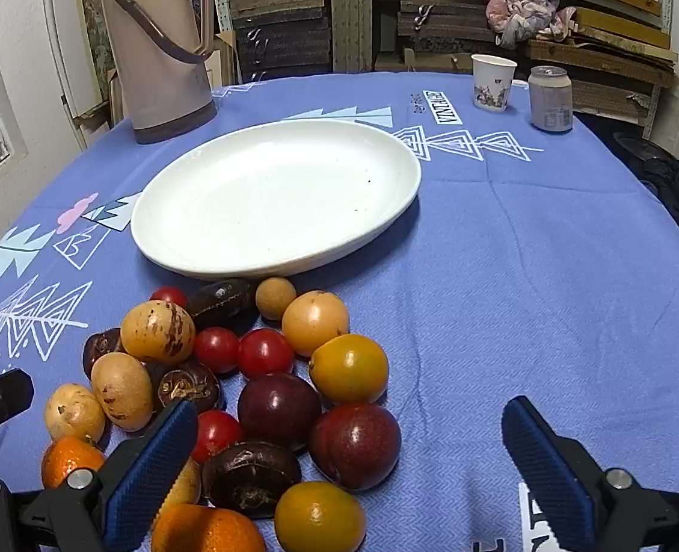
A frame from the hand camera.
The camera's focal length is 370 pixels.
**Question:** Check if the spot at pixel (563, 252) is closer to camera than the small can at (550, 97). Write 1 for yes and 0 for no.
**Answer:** 1

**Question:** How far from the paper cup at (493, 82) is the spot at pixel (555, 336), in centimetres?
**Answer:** Just about 43.7 cm.

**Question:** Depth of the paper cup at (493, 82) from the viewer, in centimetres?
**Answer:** Its depth is about 46.9 cm.

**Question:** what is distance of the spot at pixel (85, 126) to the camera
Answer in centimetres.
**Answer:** The camera is 129.3 cm from the spot at pixel (85, 126).

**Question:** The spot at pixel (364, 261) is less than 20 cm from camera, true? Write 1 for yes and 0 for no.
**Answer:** 0

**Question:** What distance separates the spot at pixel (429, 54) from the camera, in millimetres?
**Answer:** It's about 1232 mm away.

